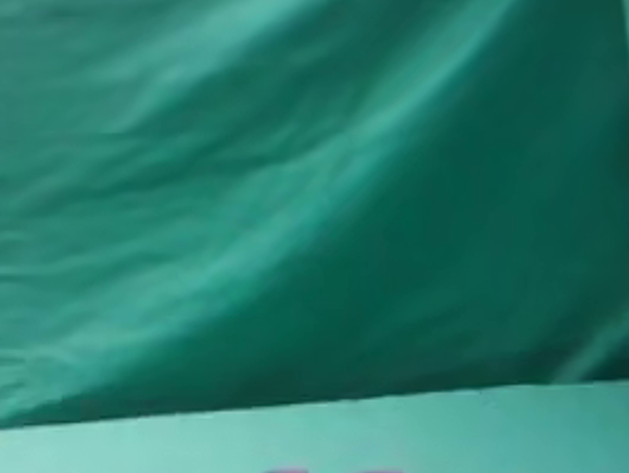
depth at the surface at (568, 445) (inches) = 25.2
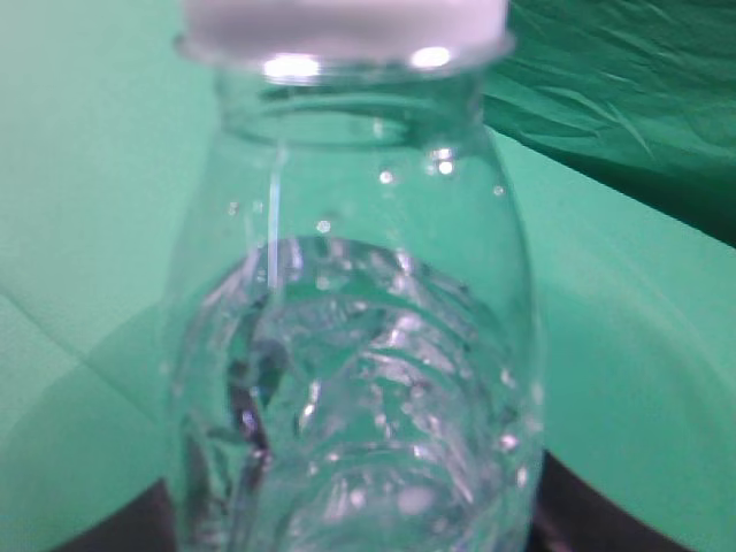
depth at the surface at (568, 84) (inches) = 18.1
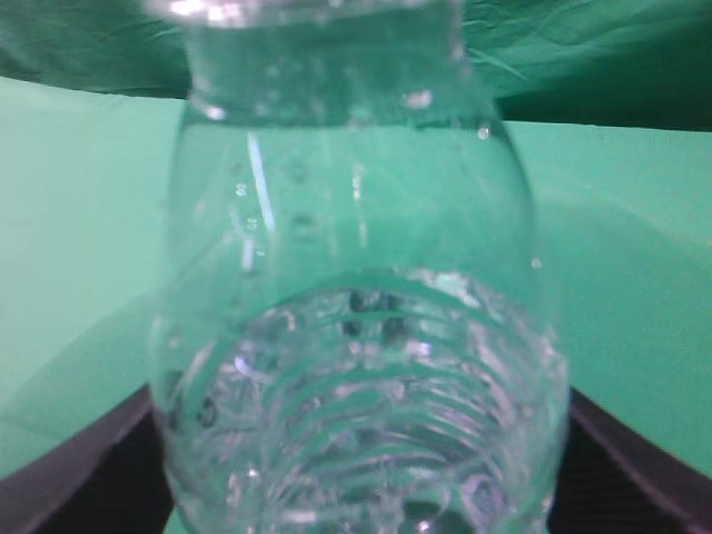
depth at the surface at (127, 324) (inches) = 10.6
